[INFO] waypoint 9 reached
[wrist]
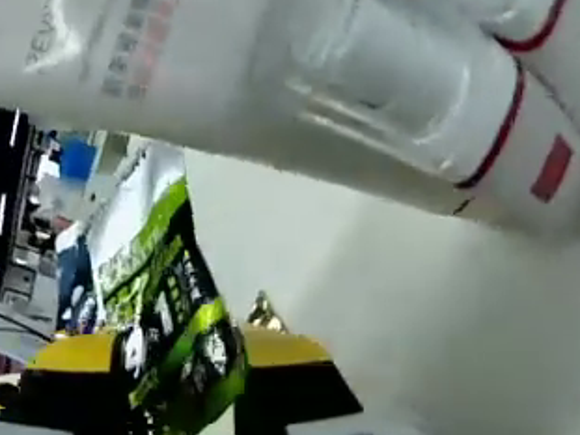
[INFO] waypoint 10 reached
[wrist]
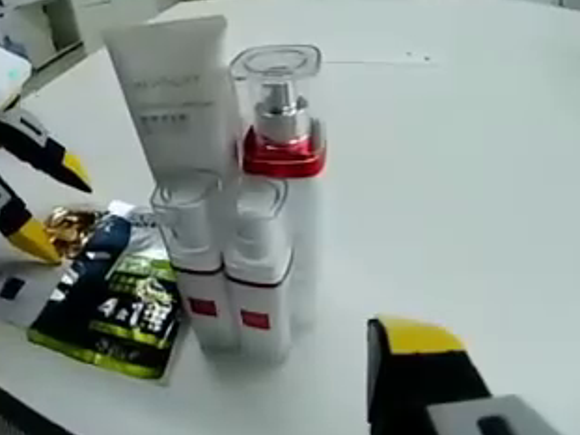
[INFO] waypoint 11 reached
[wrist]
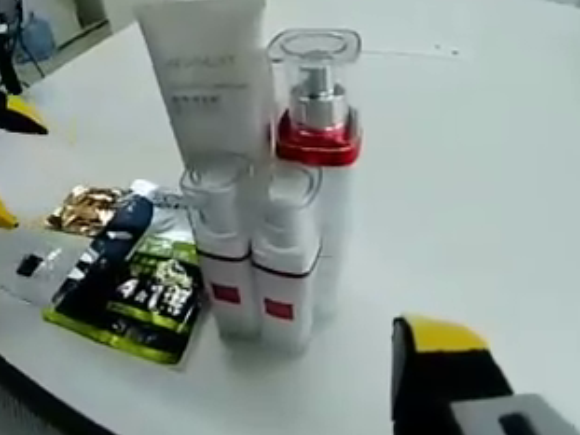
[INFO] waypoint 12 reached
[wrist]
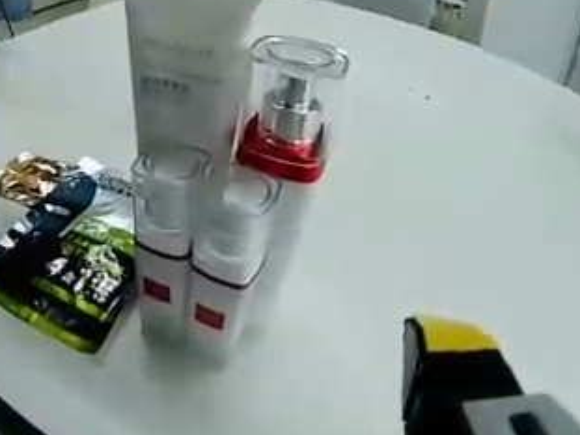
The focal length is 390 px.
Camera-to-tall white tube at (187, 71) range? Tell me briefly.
0.146 m or so.
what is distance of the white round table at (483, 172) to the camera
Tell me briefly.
That's 0.437 m.
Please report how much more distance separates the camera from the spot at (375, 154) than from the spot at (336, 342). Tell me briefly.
That's about 0.174 m.
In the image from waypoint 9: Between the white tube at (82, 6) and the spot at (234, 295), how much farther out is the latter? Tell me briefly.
Something like 0.260 m.
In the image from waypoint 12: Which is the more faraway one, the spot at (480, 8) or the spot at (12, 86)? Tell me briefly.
The spot at (480, 8), it's more distant.
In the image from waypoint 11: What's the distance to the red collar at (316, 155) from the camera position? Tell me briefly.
The red collar at (316, 155) sits about 0.160 m away.
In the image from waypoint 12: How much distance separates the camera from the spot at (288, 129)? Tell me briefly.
The depth is 0.152 m.
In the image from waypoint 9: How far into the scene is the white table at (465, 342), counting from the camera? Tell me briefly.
It's roughly 0.140 m from the lens.
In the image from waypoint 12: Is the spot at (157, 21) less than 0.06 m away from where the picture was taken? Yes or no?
no
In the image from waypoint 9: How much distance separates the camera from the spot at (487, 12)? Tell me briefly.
Estimated at 0.053 m.
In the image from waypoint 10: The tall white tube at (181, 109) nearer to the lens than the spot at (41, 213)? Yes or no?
yes
